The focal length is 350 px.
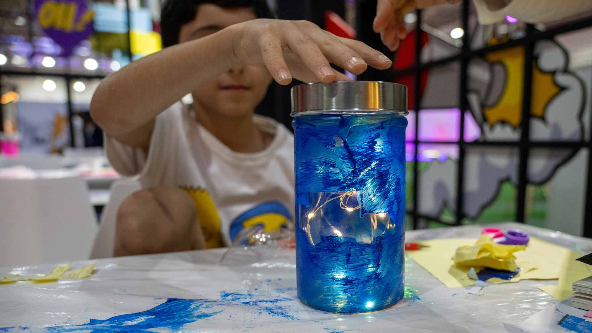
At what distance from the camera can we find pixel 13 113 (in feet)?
17.2

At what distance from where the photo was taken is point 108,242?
3.44ft

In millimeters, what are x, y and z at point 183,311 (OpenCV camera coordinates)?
(-143, 184, 445)

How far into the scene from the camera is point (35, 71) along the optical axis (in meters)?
4.38

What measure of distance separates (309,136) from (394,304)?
0.80 feet

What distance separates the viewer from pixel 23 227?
114cm

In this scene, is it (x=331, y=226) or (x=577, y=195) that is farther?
(x=577, y=195)

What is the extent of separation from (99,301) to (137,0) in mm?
4028

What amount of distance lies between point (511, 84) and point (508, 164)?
31 cm

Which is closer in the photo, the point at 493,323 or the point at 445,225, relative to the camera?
the point at 493,323

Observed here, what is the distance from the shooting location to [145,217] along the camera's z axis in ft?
2.43

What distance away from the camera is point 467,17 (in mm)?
1521

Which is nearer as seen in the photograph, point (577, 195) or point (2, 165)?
point (577, 195)

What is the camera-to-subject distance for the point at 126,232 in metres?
0.74

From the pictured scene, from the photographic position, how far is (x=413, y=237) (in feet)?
2.65

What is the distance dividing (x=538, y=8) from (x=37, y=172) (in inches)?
113

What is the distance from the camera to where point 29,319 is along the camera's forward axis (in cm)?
42

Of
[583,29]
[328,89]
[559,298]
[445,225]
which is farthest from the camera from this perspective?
[445,225]

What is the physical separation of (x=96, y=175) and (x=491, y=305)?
253 centimetres

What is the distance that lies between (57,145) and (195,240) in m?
5.21

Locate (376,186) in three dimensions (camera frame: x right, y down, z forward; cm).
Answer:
(9, 2, 40)

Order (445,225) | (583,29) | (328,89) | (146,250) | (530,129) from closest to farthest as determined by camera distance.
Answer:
(328,89), (146,250), (583,29), (530,129), (445,225)

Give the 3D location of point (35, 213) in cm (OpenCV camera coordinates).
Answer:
(-88, 16, 119)
